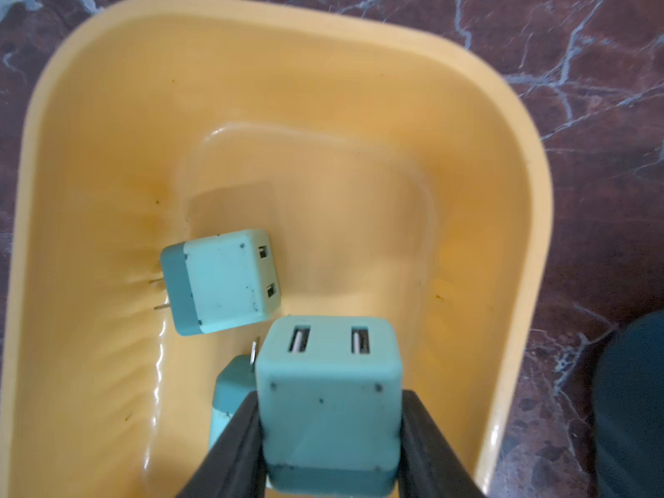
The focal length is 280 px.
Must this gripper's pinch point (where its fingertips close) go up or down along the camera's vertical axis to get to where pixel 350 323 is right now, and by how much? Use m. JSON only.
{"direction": "up", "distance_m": 0.028}

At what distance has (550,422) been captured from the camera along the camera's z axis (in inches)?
5.84

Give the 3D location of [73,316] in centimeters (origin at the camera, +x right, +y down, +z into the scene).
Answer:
(-10.3, 2.5, 11.1)

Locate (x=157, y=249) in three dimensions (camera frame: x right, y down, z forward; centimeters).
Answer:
(-9.0, 0.0, 14.5)

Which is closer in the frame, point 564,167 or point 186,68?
point 186,68

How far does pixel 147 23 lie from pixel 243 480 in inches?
4.86

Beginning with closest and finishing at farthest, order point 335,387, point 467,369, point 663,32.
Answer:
point 335,387 → point 467,369 → point 663,32

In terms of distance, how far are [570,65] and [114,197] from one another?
21.7 cm

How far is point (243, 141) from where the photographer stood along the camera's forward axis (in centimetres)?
14.2

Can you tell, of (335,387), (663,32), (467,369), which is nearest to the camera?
(335,387)

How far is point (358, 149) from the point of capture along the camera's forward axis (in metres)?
0.14

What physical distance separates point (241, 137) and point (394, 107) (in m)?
0.08

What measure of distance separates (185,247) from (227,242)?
20 millimetres

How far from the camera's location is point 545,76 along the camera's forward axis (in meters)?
0.14

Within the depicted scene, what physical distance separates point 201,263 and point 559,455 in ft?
0.68

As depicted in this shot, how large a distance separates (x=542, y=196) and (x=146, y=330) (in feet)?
0.60

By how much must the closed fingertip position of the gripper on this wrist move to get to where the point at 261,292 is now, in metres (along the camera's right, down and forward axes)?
(-0.032, -0.032, 0.030)

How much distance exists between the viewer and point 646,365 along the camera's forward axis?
0.11 meters

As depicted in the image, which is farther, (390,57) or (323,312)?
(323,312)

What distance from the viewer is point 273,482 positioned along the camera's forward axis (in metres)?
0.08

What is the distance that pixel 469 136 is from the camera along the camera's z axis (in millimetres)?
92

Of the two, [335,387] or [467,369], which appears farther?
[467,369]

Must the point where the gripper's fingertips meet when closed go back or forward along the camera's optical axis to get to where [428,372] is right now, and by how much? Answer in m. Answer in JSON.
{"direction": "forward", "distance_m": 0.032}

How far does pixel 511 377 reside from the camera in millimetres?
82

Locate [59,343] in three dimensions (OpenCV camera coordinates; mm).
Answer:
(-105, 34, 108)

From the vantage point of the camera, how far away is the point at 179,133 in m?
0.13

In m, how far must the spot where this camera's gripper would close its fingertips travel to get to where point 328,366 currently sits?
0.03
